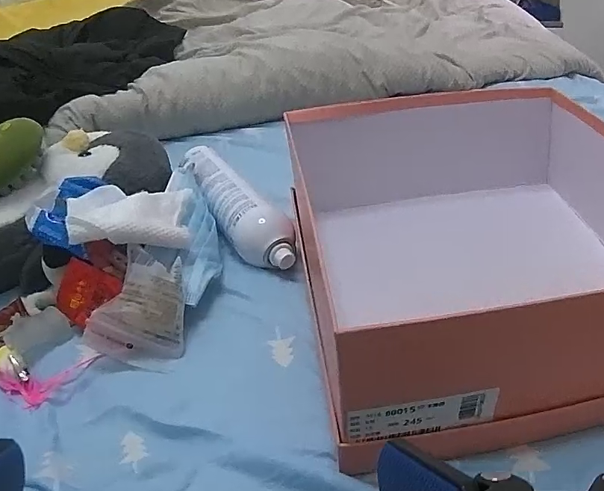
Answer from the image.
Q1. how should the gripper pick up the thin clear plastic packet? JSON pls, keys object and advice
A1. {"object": "clear plastic packet", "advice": "pinch it gently by an edge and lift slowly, since it is thin and lies against other items"}

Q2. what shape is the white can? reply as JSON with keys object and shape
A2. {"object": "white can", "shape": "cylinder"}

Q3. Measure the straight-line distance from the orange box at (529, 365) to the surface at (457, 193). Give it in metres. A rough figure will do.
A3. 0.34 metres

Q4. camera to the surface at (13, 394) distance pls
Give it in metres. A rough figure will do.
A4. 0.41 metres

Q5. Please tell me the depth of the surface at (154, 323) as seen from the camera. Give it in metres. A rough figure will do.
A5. 0.43 metres

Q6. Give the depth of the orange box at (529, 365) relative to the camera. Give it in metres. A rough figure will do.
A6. 0.29 metres

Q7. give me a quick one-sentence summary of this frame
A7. An open, empty salmon-pink box sits on a light blue bedsheet with white tree prints, next to a white spray can and a pile of small packets and plush toys.

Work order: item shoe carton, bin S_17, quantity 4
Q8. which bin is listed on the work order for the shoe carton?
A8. The shoe carton is listed in bin S_17.

